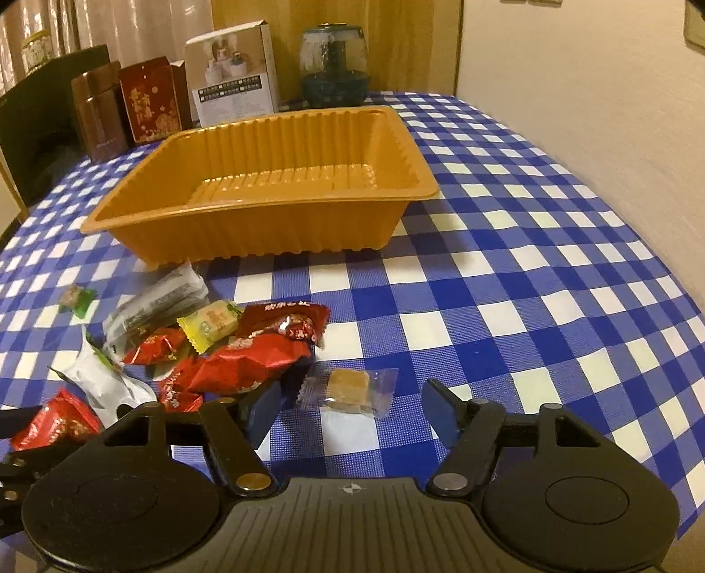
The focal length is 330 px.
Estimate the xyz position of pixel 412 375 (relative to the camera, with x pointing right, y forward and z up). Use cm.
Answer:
(3.4, 18.1, -5.0)

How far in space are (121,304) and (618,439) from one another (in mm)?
350

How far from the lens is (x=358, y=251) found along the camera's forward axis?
0.259 meters

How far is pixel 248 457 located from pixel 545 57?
22.63 inches

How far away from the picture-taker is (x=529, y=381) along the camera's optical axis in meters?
0.172

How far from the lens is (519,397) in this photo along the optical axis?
0.165 meters

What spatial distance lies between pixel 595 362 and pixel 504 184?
0.778ft

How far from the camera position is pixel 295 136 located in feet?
1.149

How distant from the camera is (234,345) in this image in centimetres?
18.0

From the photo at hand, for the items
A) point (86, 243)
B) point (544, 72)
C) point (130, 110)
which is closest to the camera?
point (86, 243)

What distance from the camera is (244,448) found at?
66 mm

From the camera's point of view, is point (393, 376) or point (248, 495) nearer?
point (248, 495)

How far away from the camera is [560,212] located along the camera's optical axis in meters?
0.307

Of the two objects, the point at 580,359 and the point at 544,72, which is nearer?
the point at 580,359

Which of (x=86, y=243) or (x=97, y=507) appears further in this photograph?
(x=86, y=243)

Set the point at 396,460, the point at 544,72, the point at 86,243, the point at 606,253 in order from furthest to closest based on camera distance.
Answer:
1. the point at 544,72
2. the point at 86,243
3. the point at 606,253
4. the point at 396,460

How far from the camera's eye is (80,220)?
0.337 m

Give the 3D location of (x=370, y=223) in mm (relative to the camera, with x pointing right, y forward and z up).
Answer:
(12, 231, 44)

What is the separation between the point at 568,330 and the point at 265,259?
0.231 meters

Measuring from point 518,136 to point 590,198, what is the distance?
7.51 inches

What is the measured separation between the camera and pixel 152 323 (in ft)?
0.644

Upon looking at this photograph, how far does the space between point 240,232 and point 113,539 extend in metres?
0.219

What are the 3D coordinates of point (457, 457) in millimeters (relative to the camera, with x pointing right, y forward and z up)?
(23, 63, -36)
